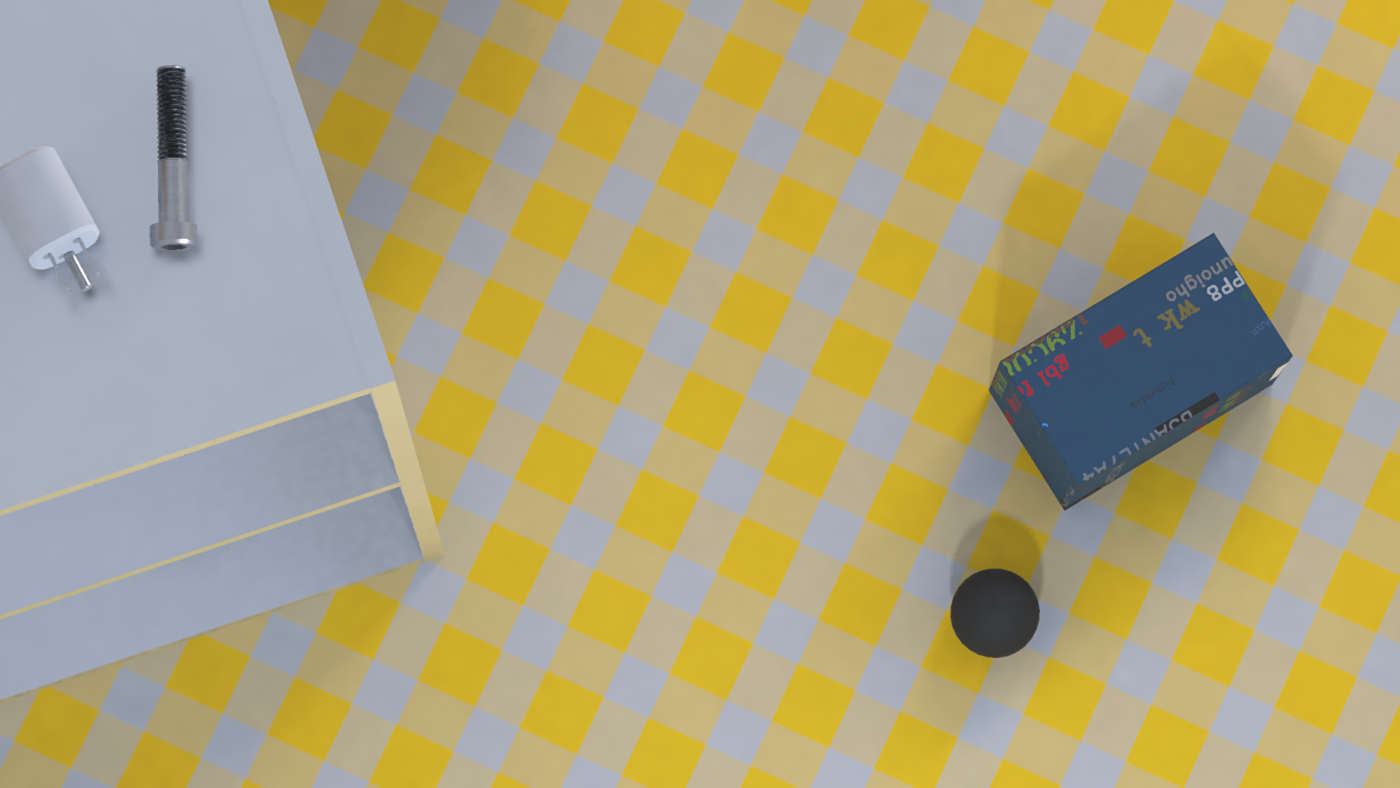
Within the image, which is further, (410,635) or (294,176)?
(410,635)

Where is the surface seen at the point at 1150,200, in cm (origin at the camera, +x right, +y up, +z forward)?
(22.1, 9.5, 228.8)

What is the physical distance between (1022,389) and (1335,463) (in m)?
0.177

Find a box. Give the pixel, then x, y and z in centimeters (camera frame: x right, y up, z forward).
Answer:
[1139,371], at (20.7, 1.1, 219.4)

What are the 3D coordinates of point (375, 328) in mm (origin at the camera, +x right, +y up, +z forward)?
(-126, 25, 1810)

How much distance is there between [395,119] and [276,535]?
0.216 m

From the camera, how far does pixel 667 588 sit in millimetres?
2249

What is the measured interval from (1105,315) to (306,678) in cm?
42.1

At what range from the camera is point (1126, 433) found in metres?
2.188

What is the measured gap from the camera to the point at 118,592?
2.236 meters

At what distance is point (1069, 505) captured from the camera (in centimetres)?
224.7

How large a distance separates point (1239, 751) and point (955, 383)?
0.225 meters

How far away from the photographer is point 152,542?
201.7 cm

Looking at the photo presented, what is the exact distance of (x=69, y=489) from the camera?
180.1cm

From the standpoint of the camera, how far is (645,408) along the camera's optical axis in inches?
89.19

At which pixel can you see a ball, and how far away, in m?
(995,613), 2.206 m

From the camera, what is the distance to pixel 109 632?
2232mm

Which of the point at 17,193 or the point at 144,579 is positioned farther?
the point at 144,579
